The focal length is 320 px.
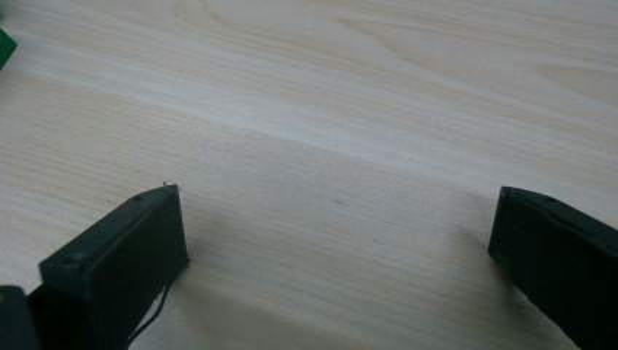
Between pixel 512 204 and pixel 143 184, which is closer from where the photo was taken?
pixel 512 204

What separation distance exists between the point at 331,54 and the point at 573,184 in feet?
0.33

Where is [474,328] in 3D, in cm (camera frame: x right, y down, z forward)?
(4.6, 4.3, 8.8)

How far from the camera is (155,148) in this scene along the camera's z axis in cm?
11.5

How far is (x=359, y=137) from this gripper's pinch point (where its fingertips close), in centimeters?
2.3

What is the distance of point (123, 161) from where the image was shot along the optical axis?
0.11 meters

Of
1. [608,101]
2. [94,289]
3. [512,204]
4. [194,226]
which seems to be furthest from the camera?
[608,101]

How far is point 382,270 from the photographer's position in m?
0.10

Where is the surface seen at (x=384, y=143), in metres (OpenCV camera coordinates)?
(0.028, -0.011, 0.116)

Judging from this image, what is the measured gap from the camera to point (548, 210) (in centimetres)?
6.8

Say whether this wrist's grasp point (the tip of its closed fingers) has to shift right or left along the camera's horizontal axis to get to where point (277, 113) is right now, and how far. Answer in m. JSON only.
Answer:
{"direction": "left", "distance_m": 0.021}

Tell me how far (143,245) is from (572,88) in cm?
16.2

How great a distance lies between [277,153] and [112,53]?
0.09 meters

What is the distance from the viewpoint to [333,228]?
101mm

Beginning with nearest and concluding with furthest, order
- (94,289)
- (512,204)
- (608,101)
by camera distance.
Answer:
(94,289) < (512,204) < (608,101)

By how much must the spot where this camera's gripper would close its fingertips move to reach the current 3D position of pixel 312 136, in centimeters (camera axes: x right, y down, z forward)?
(-0.7, -2.1, 0.5)

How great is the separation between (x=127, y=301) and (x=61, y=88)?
0.363ft

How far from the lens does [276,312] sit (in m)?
0.09

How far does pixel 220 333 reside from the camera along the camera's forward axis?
8.7 cm

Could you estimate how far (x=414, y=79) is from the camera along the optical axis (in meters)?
0.13

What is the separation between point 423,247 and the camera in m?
0.10

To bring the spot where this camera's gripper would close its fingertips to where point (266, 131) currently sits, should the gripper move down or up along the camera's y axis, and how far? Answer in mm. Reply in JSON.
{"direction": "up", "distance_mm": 22}

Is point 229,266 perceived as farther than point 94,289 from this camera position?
Yes

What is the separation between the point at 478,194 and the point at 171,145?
10.9cm

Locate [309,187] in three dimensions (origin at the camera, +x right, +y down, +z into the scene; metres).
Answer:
(0.000, 0.004, 0.108)

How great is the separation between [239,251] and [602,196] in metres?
0.12
